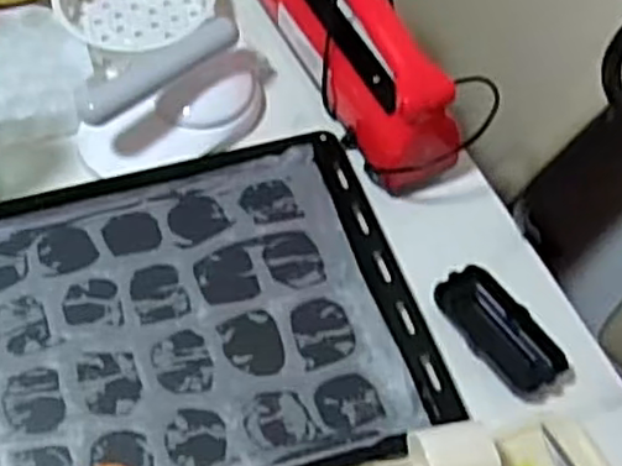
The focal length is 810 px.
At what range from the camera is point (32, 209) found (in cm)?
71.0

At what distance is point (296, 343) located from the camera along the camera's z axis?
0.671 metres

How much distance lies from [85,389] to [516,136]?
52.8 cm

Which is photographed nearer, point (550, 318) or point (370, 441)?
point (370, 441)

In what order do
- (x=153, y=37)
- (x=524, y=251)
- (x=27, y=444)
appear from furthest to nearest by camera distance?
(x=153, y=37) → (x=524, y=251) → (x=27, y=444)

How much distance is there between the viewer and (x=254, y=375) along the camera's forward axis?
652mm

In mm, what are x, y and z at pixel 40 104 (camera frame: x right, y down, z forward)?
(-258, -123, 747)

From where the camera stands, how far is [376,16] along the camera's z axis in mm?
706

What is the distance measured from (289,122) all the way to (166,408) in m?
0.322

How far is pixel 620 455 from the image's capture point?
0.658 meters

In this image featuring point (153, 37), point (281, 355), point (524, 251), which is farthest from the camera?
point (153, 37)

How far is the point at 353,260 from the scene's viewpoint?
2.306 ft

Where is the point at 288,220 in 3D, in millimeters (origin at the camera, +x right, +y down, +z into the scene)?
(-22, -11, 733)

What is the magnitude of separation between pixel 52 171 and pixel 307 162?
0.236m

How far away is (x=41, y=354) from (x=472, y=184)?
0.415 meters

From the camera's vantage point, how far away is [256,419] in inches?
24.89

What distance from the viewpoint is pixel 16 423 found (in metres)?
0.604

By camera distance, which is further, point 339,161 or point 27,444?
point 339,161

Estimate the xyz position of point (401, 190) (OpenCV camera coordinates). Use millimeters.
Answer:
(78, -38, 764)

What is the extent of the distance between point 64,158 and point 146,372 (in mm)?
226

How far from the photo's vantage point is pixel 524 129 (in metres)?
0.894

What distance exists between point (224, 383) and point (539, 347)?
24.9 centimetres

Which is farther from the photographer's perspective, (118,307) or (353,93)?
(353,93)
